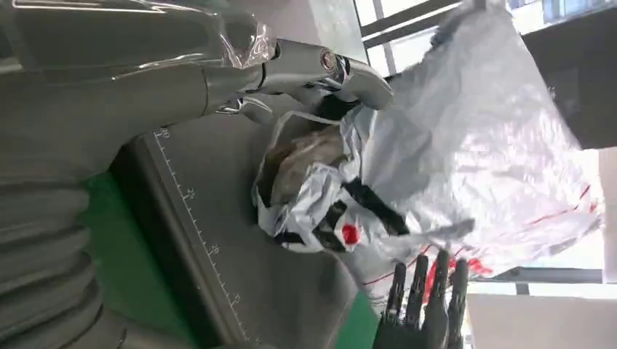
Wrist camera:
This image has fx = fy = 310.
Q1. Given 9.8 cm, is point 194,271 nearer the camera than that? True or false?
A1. False

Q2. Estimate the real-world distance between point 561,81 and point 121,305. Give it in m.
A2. About 0.457 m apart.

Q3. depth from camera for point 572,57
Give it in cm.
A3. Roughly 31.9 cm from the viewpoint.

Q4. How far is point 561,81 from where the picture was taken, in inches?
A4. Maybe 13.0 in.

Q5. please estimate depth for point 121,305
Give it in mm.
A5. Looks like 212 mm.

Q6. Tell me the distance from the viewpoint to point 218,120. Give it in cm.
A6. Roughly 28.1 cm.

